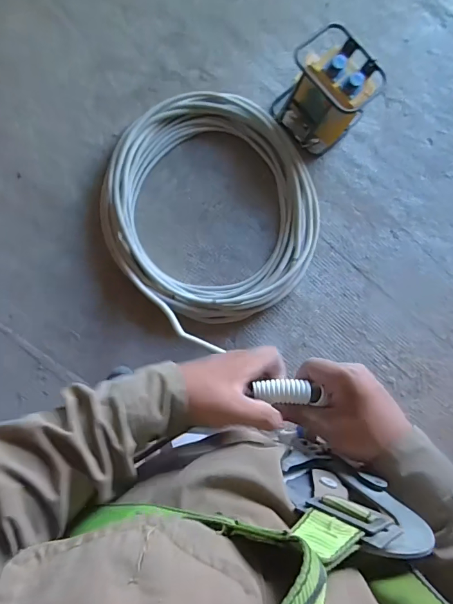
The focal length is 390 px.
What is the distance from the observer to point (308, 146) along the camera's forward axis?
1557 mm

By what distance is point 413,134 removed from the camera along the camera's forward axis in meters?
1.604

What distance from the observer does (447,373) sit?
156.1cm

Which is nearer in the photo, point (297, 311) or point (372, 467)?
point (372, 467)

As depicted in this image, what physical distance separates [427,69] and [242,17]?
80.0 cm

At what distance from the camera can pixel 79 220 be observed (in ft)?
4.506

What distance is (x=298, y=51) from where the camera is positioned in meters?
1.314

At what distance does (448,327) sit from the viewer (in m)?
1.592

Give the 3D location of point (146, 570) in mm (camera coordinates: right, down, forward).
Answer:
(-35, 116, 167)

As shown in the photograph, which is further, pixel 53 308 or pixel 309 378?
pixel 53 308

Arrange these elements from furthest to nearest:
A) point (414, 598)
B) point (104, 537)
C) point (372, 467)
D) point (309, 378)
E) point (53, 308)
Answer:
point (53, 308) > point (309, 378) > point (372, 467) > point (414, 598) > point (104, 537)

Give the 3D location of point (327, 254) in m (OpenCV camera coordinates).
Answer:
(0.402, -0.191, 1.539)

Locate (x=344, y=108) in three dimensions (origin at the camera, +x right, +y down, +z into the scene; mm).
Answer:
(399, -653, 1301)

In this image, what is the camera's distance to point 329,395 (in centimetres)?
38.7

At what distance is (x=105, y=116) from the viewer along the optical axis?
4.918ft

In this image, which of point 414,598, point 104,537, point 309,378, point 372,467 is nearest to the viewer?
point 104,537

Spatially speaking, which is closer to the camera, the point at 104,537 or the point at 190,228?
the point at 104,537

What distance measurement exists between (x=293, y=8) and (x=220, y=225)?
34.90 inches

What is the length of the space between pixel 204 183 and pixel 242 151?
19.5cm

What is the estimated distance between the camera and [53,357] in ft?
4.525

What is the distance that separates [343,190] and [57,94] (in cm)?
118.9

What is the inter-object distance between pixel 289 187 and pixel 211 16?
77.1 cm

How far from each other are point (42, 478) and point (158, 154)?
4.515 feet
